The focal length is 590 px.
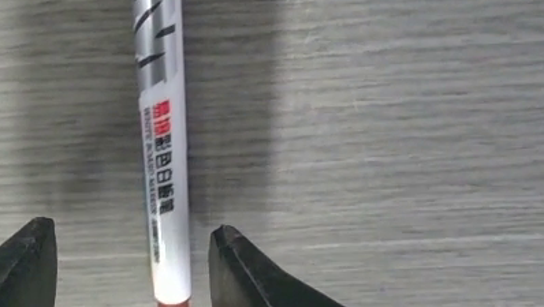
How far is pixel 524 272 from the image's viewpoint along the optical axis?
17.8 centimetres

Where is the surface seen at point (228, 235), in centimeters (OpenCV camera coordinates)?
(-1.0, 1.8, 13.3)

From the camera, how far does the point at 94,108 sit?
132 mm

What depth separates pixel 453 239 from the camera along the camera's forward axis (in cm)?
16.8

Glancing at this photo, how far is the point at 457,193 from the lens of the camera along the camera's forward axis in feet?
0.53

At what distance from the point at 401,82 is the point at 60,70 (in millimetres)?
76

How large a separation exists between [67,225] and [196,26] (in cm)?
6.2

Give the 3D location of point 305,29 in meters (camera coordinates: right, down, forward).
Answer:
(0.006, -0.026, 0.131)

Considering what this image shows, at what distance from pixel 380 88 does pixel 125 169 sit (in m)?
0.06

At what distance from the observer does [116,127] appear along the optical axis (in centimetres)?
13.5

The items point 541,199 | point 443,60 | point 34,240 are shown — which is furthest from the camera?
point 541,199

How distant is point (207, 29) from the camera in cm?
12.7

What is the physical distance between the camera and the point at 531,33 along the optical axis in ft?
0.46

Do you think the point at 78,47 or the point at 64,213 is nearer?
the point at 78,47

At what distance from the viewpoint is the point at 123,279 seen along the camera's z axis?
6.27 inches

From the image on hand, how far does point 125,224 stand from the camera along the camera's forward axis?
0.491 feet

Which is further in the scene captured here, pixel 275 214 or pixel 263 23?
pixel 275 214

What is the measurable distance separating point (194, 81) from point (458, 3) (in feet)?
0.19

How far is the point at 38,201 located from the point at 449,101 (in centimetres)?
10.1

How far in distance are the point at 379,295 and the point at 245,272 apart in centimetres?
7.8

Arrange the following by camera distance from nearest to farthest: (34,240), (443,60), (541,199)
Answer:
(34,240), (443,60), (541,199)

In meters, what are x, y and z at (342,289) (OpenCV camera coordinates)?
(0.019, 0.038, 0.172)

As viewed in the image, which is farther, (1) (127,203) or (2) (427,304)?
(2) (427,304)
